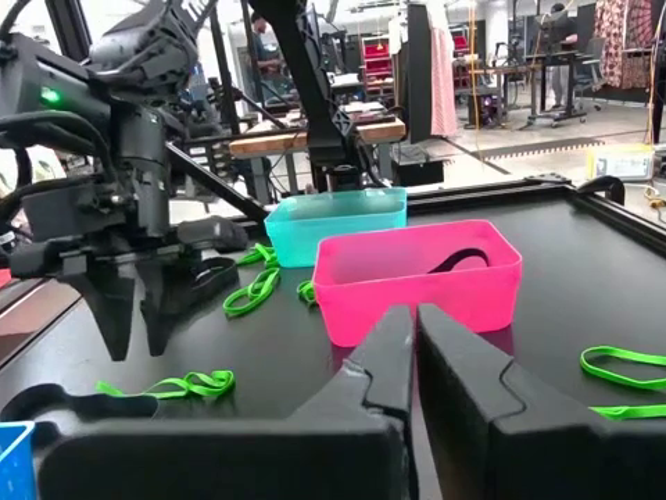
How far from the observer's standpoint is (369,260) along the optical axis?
1.739ft

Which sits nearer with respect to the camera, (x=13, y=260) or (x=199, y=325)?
(x=13, y=260)

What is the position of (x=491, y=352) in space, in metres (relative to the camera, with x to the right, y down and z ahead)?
(0.027, 0.017, 0.075)

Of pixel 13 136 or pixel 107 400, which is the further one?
pixel 107 400

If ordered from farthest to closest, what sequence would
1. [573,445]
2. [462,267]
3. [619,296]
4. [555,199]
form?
[555,199], [462,267], [619,296], [573,445]

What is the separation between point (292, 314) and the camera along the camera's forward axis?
512mm

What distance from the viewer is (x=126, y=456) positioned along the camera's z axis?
0.116ft

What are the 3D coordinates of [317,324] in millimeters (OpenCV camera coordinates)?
(-16, 79, 482)

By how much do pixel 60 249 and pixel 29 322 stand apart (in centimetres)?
29.8

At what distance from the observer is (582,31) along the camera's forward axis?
3.513 m

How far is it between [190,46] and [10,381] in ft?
1.217

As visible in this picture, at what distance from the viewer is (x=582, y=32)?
3.515 metres

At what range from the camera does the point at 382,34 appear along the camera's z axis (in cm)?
351.4

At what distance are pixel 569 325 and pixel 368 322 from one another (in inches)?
7.43

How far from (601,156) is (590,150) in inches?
3.28

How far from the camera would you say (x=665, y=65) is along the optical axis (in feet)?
8.797

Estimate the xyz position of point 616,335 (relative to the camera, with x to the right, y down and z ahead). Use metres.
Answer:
(0.252, 0.076, 0.381)

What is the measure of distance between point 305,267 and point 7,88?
390 millimetres

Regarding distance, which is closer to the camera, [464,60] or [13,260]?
[13,260]

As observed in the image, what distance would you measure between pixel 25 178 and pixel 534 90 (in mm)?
4342

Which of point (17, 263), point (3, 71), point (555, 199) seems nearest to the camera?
point (3, 71)

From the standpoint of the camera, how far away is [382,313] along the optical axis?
1.320ft

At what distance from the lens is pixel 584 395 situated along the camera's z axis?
0.321 meters
